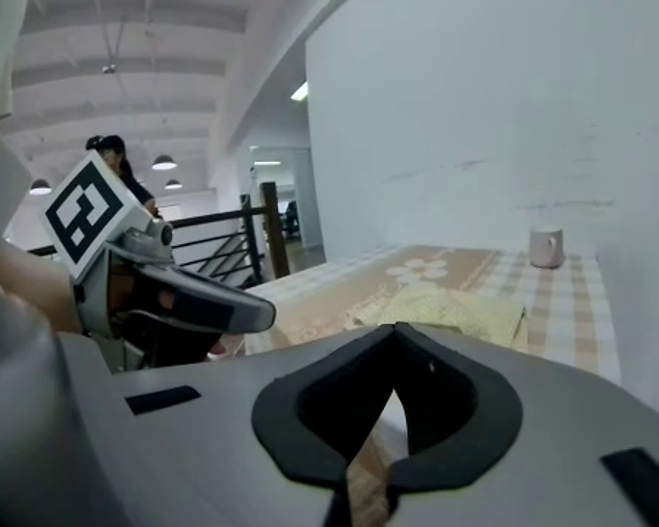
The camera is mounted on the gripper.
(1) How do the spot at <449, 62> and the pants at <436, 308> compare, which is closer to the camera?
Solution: From the camera's viewpoint, the closer of the spot at <449, 62> and the pants at <436, 308> is the pants at <436, 308>.
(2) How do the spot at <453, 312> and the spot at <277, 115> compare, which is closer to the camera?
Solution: From the camera's viewpoint, the closer of the spot at <453, 312> and the spot at <277, 115> is the spot at <453, 312>.
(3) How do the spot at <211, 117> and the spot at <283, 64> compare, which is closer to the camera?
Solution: From the camera's viewpoint, the closer of the spot at <211, 117> and the spot at <283, 64> is the spot at <283, 64>.
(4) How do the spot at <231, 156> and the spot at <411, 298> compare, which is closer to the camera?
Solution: From the camera's viewpoint, the closer of the spot at <231, 156> and the spot at <411, 298> is the spot at <411, 298>.
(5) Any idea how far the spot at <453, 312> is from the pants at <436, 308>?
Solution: A straight line from the spot at <453, 312> to the pants at <436, 308> would be 25mm long.
